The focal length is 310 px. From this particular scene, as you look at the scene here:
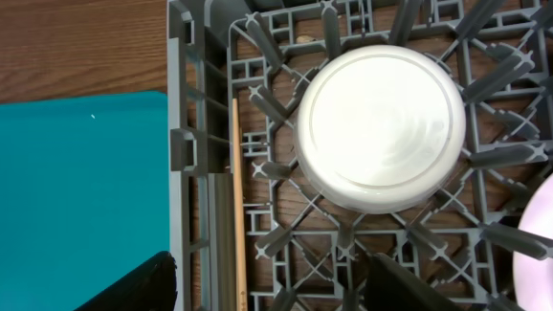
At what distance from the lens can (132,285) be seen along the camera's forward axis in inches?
2.76

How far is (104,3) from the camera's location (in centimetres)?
36.5

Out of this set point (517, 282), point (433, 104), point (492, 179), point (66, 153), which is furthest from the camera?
point (66, 153)

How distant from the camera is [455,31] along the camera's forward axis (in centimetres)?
25.4

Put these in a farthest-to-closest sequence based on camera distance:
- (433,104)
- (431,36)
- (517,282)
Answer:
(431,36)
(517,282)
(433,104)

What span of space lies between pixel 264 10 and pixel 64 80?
26.0 cm

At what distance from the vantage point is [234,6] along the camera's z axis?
27.8cm

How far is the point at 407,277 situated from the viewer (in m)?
0.08

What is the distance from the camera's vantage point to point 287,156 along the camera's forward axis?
0.962 ft

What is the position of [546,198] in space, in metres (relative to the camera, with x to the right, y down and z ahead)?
(0.173, 0.028, 0.201)

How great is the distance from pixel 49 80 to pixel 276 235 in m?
0.35

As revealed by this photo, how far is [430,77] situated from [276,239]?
14.4 centimetres

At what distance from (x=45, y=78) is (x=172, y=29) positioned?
258mm

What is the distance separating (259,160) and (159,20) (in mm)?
202

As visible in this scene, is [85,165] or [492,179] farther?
[85,165]

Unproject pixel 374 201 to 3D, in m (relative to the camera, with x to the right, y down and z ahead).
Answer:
(0.059, 0.028, 0.188)

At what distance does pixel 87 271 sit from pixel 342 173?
305 mm

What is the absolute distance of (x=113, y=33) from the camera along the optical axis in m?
0.36

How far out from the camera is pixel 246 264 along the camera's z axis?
0.901 feet

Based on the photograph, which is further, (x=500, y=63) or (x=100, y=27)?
(x=100, y=27)

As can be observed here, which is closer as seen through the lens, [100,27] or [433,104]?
[433,104]

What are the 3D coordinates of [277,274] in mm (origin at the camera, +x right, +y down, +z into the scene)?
(1, 104, 273)

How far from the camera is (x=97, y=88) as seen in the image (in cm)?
35.5
